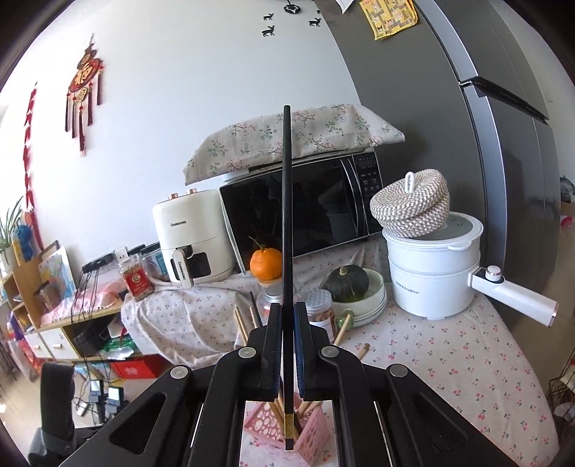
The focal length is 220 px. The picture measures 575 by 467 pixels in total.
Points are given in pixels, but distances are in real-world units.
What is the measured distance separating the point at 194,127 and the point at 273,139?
0.492 metres

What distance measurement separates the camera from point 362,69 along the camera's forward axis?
63.5 cm

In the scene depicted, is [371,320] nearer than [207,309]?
Yes

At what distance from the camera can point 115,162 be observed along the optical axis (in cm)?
72.4

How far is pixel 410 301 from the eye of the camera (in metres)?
0.406

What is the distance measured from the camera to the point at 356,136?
51.1 centimetres

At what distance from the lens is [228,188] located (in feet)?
1.748

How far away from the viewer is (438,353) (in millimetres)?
303

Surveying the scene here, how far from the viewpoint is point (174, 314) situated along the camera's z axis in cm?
61.3

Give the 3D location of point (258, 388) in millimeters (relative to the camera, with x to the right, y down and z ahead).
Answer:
(-10, 45, 63)

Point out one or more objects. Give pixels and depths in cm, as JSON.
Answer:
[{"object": "holder", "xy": [316, 435], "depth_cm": 20.5}]

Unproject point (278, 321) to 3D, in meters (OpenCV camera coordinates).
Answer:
(-0.005, 0.033, 0.102)

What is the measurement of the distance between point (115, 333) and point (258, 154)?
2.997 feet

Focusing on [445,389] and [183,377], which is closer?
[183,377]

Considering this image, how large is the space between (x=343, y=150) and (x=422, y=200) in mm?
314

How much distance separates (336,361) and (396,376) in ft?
0.074

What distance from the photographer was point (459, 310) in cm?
35.3

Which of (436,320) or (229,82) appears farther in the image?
(229,82)
